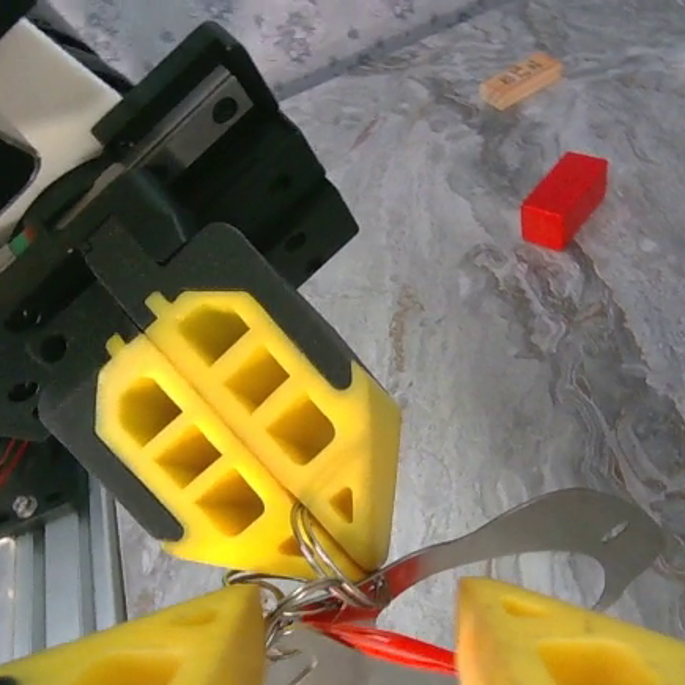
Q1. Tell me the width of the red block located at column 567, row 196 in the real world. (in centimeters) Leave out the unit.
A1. 3.6

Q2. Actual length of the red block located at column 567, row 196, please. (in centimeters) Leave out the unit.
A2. 6.8

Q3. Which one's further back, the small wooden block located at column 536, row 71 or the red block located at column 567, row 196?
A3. small wooden block

